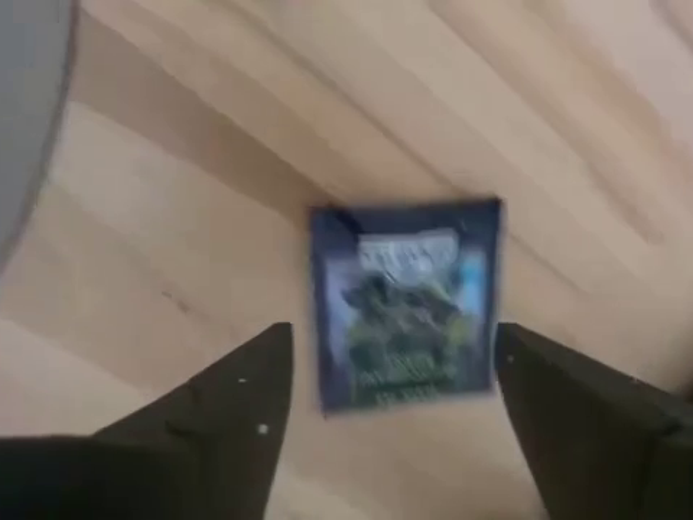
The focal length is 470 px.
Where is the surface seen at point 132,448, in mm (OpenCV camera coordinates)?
(-19, 17, 41)

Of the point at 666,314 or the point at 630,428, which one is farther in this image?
the point at 666,314

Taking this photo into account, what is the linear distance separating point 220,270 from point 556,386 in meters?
0.108

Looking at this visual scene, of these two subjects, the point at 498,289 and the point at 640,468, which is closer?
the point at 640,468

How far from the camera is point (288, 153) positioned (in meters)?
0.146

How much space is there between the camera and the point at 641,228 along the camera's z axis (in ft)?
0.551

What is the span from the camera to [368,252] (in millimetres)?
152

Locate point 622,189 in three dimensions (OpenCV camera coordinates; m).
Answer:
(0.098, -0.025, 0.163)

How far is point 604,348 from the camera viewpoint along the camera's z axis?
17.8 cm

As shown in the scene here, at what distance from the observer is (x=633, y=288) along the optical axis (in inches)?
6.83

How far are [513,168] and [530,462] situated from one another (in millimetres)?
99

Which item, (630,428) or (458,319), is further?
(458,319)

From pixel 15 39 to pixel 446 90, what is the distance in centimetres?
12.4

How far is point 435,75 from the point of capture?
5.74 inches

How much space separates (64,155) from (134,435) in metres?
0.111

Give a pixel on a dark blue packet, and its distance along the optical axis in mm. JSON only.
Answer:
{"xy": [406, 306], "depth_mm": 158}

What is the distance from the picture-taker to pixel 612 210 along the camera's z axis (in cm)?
16.5

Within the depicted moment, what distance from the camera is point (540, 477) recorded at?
86 millimetres
